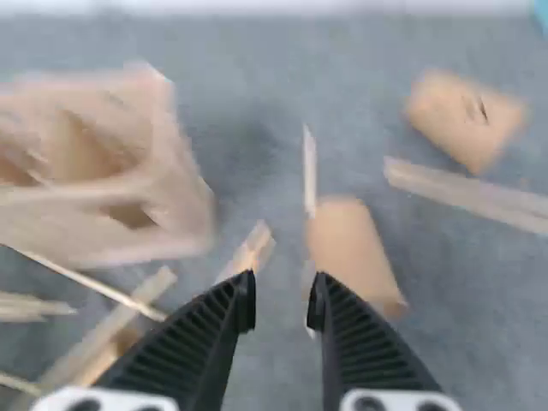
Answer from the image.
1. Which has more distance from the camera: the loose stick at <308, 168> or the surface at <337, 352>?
The loose stick at <308, 168>.
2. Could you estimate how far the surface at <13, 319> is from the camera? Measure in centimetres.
32.3 cm.
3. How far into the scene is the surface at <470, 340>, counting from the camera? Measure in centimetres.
31.1 cm.
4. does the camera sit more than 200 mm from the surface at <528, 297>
Yes.
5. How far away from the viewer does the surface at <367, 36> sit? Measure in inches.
16.0 in.
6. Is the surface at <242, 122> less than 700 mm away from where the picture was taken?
Yes.
